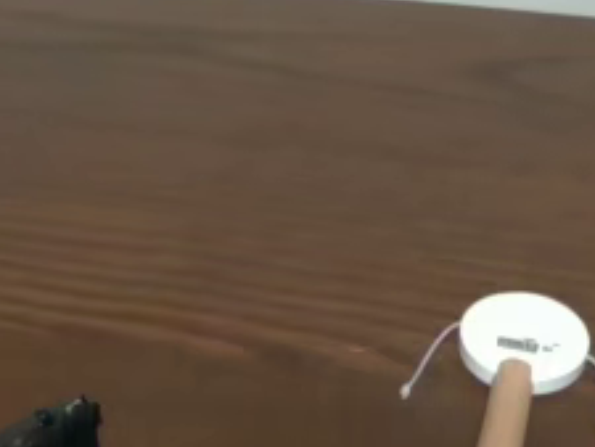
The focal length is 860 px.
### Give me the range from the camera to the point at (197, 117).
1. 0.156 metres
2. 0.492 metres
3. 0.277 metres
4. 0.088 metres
2.

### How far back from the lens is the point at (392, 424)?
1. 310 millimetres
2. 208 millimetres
1.

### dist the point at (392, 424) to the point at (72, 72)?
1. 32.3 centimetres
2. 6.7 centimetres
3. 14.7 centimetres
1.

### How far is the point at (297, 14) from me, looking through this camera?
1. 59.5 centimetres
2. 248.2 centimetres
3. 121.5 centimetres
1.

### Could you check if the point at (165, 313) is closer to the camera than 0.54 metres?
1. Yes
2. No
1.

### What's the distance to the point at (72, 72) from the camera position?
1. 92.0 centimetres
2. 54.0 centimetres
2.

